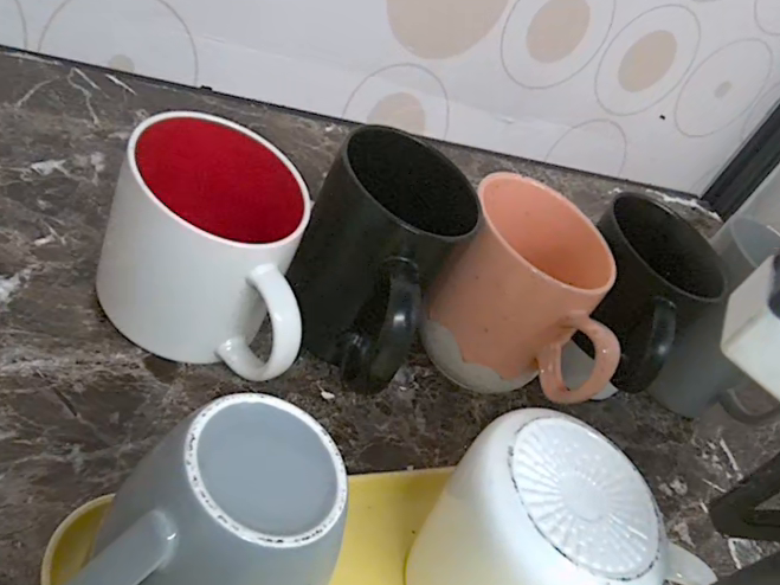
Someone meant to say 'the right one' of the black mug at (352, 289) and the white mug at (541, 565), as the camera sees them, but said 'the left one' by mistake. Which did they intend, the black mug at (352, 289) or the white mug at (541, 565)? the white mug
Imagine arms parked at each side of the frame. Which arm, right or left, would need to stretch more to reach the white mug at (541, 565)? left
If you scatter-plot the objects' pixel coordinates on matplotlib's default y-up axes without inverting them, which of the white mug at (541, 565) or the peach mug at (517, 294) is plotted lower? the peach mug
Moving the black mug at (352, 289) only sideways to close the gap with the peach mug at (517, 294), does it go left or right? right
